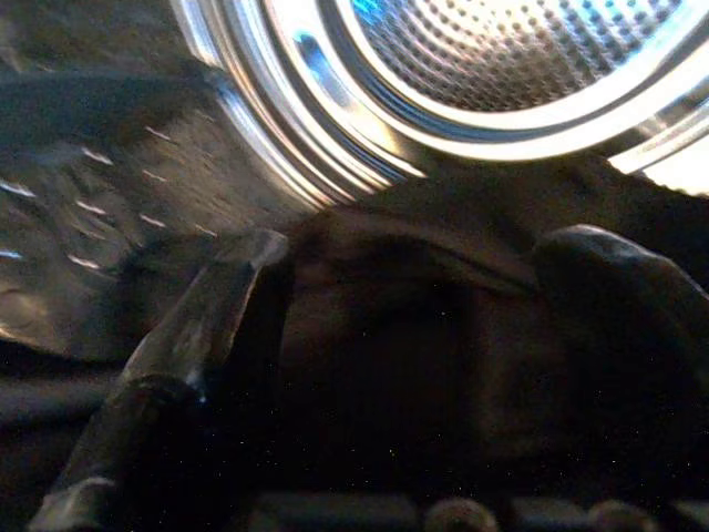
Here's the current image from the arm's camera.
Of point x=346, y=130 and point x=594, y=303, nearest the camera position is point x=594, y=303.
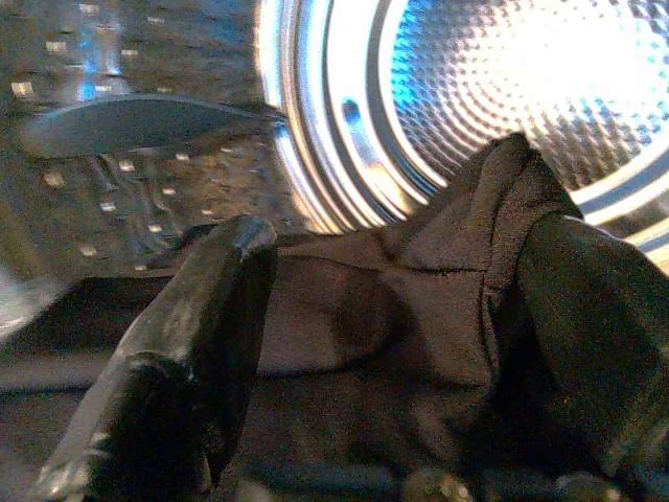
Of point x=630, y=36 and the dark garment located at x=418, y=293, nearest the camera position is the dark garment located at x=418, y=293.
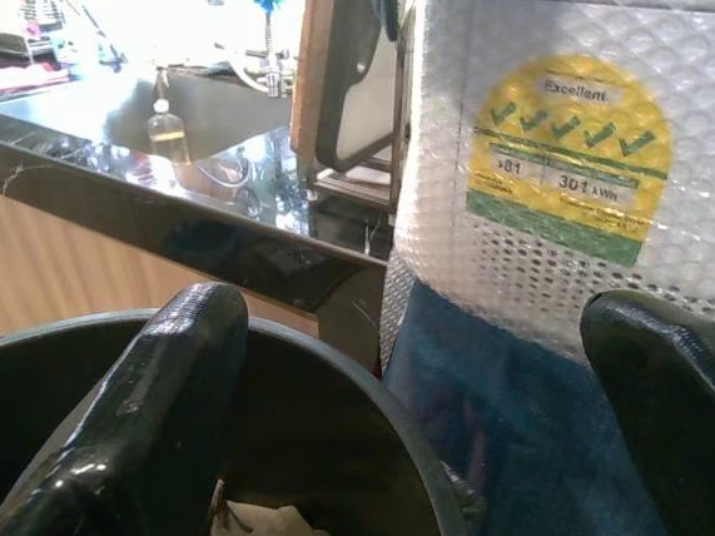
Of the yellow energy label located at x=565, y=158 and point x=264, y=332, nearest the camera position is the yellow energy label located at x=565, y=158.
